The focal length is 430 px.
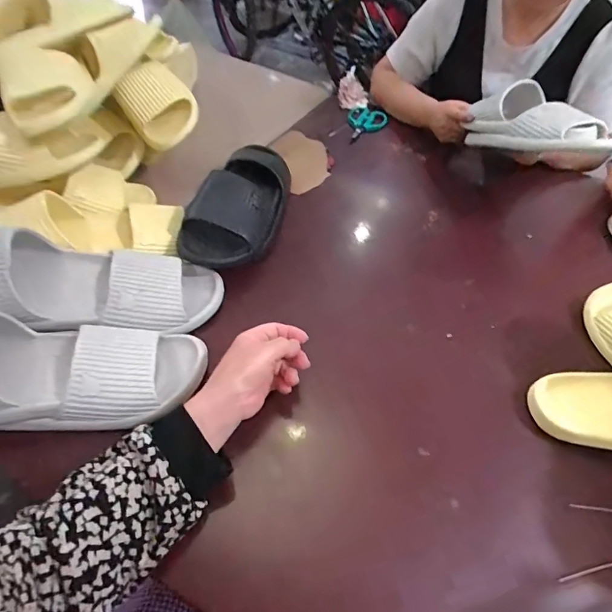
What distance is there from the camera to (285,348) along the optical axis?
0.462 metres

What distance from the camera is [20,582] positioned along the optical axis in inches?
12.55

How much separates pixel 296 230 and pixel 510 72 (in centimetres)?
59.2

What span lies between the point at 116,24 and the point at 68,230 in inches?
11.89

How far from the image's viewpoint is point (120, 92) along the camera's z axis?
0.661m

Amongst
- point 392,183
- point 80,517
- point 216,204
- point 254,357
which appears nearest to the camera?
point 80,517

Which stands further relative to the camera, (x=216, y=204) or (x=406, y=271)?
(x=406, y=271)

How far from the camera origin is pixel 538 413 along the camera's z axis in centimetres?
51.5

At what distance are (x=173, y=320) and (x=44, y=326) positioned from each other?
0.458 feet

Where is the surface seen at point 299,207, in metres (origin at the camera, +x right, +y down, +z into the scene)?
(-0.013, -0.186, 0.809)

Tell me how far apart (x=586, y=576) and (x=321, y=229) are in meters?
0.664

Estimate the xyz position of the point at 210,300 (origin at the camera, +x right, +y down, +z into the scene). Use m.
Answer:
(-0.126, -0.008, 0.570)

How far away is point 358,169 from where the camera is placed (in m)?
0.863

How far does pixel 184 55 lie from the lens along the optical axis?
2.983ft

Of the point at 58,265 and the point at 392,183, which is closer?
the point at 58,265

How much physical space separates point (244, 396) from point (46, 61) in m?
0.535

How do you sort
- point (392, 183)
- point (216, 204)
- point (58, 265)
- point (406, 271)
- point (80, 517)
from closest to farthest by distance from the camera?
point (80, 517)
point (58, 265)
point (216, 204)
point (392, 183)
point (406, 271)

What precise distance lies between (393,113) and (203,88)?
458mm

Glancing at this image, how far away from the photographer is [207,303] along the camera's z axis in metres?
0.567

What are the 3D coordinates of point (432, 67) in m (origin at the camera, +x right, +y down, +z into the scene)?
(0.300, -0.565, 1.020)

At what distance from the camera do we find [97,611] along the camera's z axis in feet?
1.102

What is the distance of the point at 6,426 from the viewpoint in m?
0.433

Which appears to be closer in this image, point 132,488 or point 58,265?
point 132,488
